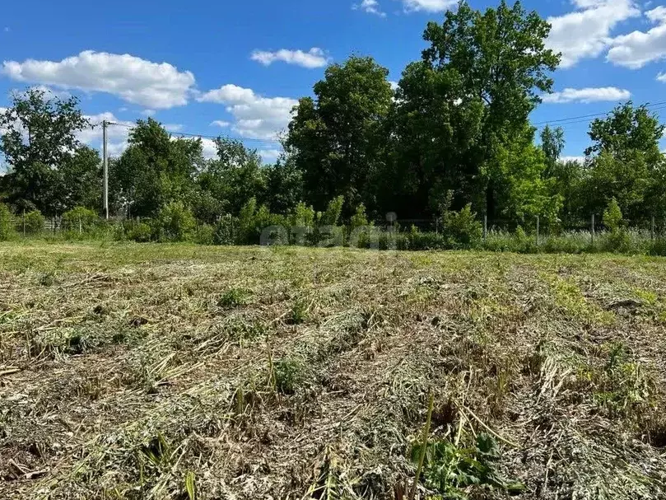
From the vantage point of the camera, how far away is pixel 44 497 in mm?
2158

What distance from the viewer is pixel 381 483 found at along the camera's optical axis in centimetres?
231

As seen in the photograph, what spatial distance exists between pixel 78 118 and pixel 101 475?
124ft

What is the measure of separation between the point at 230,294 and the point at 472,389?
3932mm

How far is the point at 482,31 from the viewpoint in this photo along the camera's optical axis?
23443 mm

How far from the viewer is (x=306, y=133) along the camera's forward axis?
31.6 meters

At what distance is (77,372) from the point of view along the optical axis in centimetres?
386

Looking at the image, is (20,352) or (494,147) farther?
(494,147)

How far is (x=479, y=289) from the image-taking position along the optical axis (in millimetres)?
7894

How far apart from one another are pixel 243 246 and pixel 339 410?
671 inches

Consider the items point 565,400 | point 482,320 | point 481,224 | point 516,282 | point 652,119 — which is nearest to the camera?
point 565,400

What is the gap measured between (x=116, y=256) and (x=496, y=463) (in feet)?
42.5

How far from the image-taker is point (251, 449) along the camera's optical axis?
108 inches

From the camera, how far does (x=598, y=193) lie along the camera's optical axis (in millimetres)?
25619

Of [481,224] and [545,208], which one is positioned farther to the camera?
[545,208]

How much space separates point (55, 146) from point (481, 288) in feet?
115

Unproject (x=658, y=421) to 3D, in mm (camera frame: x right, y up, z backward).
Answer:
(1833, -964, -2919)

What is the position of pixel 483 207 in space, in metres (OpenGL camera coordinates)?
(7.06, 1.98, -24.06)

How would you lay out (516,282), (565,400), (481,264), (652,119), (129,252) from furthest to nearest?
1. (652,119)
2. (129,252)
3. (481,264)
4. (516,282)
5. (565,400)

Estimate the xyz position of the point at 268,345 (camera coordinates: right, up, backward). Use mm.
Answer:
(-582, -864, -4658)

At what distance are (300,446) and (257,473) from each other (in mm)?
332

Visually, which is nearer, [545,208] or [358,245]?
[358,245]

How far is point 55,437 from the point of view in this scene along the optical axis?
279 cm
